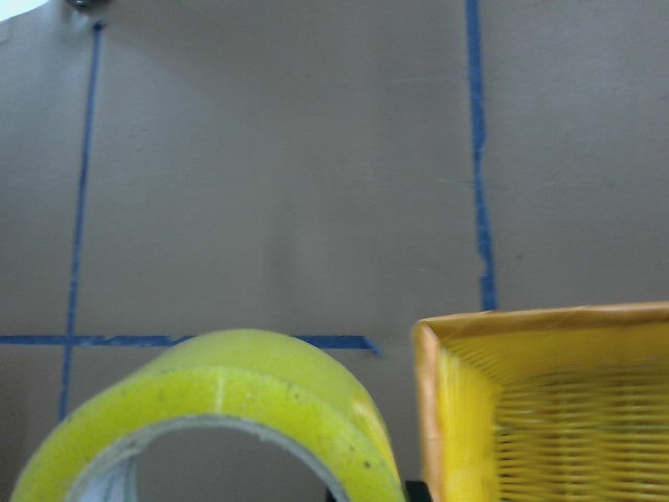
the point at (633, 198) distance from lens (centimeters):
30.6
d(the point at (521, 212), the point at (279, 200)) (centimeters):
19.1
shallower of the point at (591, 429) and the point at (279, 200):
point at (591, 429)
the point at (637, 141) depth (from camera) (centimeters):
31.1
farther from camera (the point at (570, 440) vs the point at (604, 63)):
point at (604, 63)
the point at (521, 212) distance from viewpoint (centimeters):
33.0
